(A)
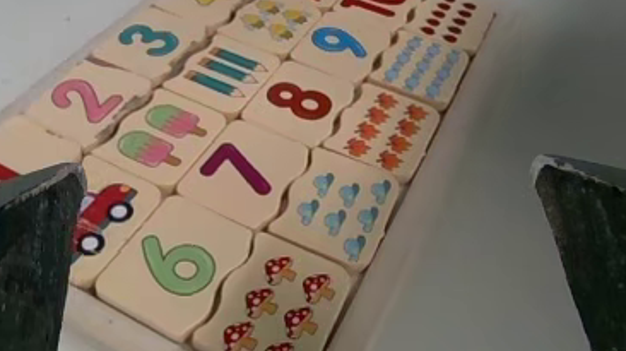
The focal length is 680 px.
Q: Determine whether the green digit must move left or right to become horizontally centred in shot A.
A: right
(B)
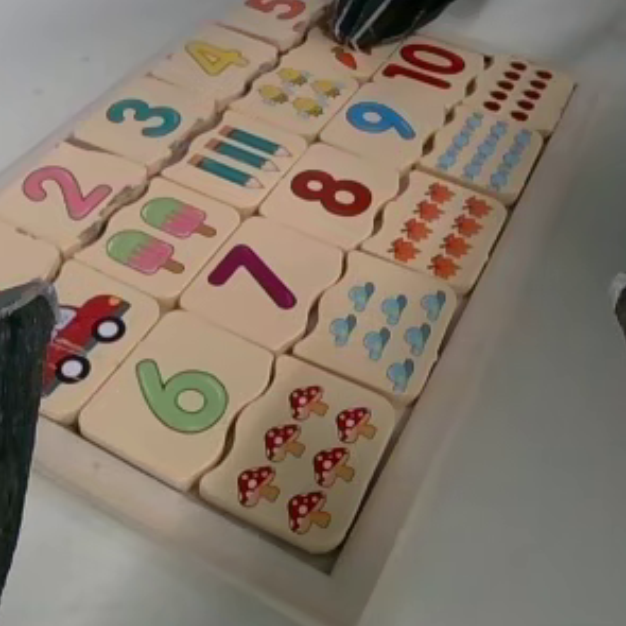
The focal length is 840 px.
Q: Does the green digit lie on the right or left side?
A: left
